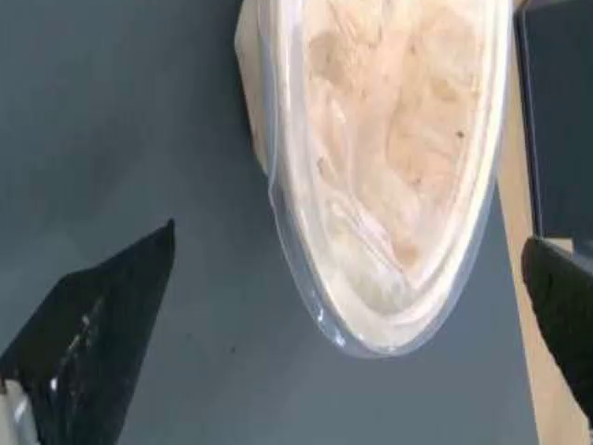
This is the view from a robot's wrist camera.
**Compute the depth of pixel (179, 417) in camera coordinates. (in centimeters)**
The range from the camera to pixel (179, 417) is 16.7 cm.

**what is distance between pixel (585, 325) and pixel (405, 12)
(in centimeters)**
The Euclidean distance from pixel (585, 325) to pixel (405, 12) measures 15.4 cm.

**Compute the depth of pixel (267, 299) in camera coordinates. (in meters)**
In this image, the depth of pixel (267, 299) is roughly 0.199 m.

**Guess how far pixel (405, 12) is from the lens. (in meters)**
Along the camera's viewing axis, pixel (405, 12) is 0.217 m out.

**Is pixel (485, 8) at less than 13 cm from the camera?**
no

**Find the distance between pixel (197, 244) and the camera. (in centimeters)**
The distance between the lens and pixel (197, 244) is 17.2 cm.

